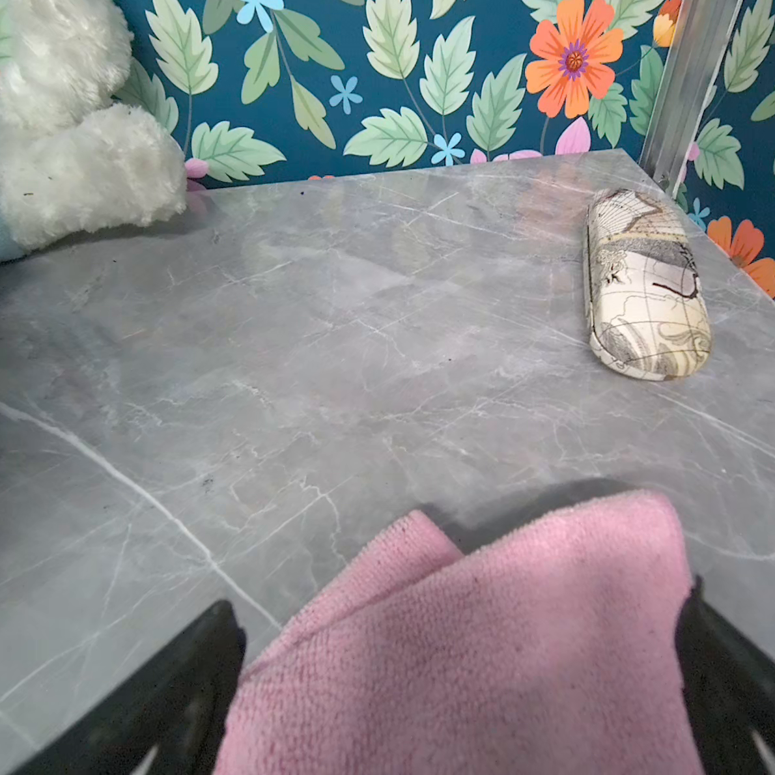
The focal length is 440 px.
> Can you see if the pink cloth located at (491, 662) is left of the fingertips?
no
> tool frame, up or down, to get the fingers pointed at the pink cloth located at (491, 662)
down
